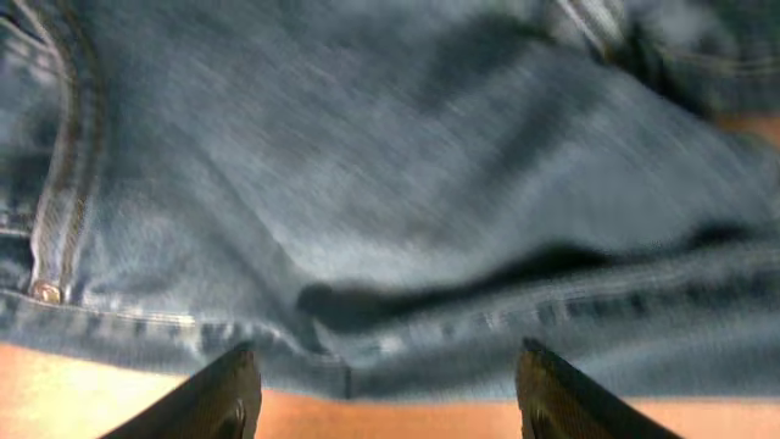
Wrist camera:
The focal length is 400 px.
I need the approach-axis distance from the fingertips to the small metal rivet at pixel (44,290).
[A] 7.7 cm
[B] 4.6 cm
[B] 4.6 cm
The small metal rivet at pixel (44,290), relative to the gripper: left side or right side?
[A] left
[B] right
[A] left
